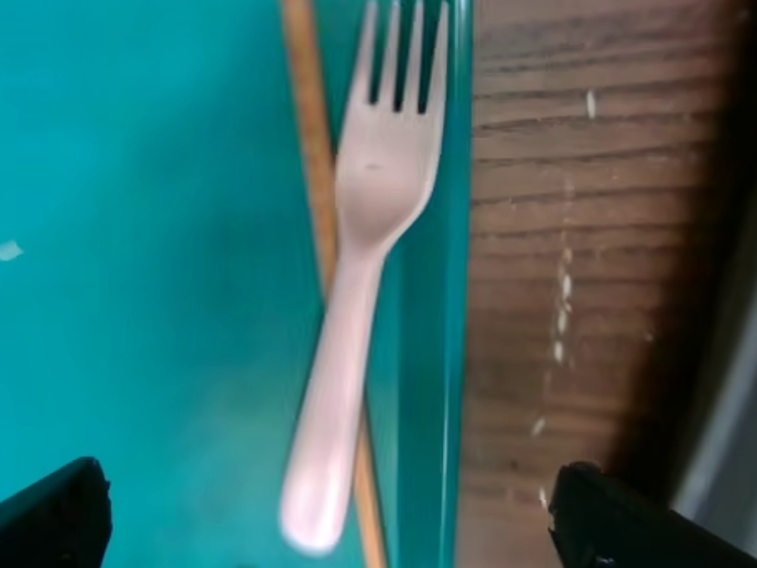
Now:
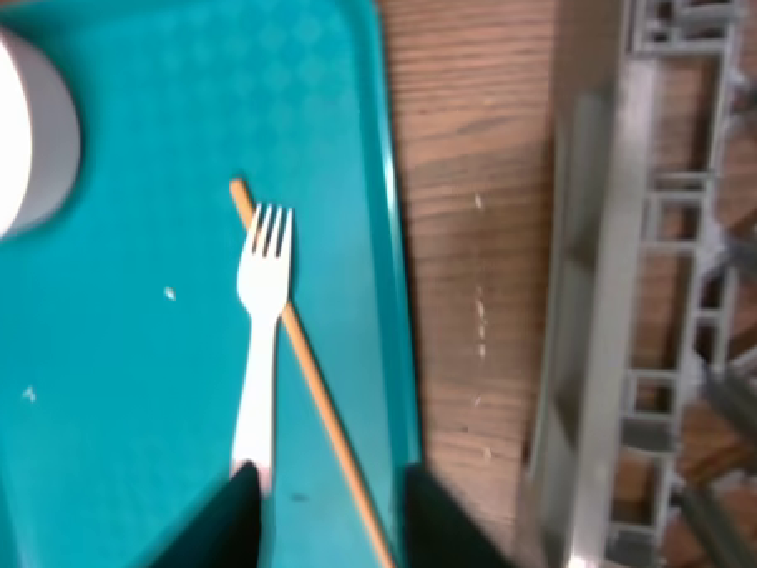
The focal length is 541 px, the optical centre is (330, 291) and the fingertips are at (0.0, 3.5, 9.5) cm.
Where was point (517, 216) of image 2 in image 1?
[650, 130]
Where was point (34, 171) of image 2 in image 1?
out of view
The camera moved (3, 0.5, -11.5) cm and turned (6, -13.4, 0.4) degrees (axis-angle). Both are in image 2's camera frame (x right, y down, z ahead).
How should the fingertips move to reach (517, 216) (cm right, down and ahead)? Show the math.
Same point in image 1: (650, 130)
Lens distortion: small
With the camera's turn undone = (650, 130) rotated by (-6, 13.4, -0.4) degrees = (838, 163)
Disparity in x = 838 - 517 = 321 px
Pixels from centre = 838 - 330 = 508 px
Depth = (focal length * move right - pixels from centre * move ahead) / disparity = (541 * 3 - 508 * (-11.5)) / 321 = (1623 - (-5842)) / 321 = 7465 / 321 = 23.3 cm
Right of the camera = (x - centre x) * depth / focal length = (517 - 330) * 23.3 / 541 = 8.1 cm
Down from the camera = (y - centre y) * depth / focal length = (216 - 291) * 23.3 / 541 = -3.2 cm
From the fingertips = (right, down, depth) - fingertips = (8.1, -3.2, 23.3) - (0.0, 3.5, 9.5) = (8.1, -6.7, 13.8) cm
Between the fingers? no
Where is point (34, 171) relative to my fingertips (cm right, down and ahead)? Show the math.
Same point in image 1: out of view, so can't triangulate
Depth ~ 24.9 cm
Right of the camera ~ -13.8 cm
Down from the camera ~ -5.6 cm
From the fingertips = (right, down, depth) - fingertips = (-13.8, -5.6, 24.9) - (0.0, 3.5, 9.5) = (-13.8, -9.1, 15.4) cm
Between the fingers? no
